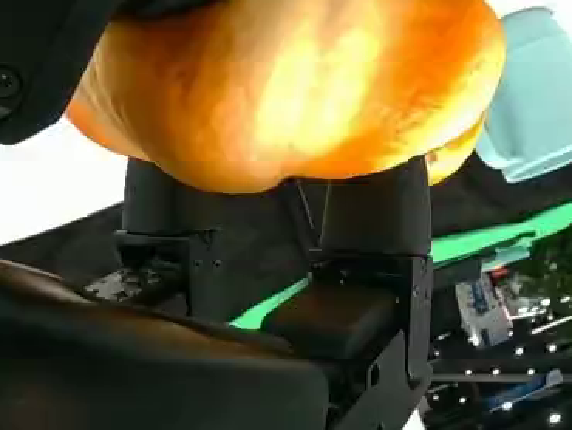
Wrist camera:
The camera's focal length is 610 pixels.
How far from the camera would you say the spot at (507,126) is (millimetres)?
369
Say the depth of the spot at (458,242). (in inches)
34.9
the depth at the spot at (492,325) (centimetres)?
495.7
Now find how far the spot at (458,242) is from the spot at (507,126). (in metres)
0.541
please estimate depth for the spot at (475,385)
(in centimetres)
485.5
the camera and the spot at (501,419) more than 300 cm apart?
Yes
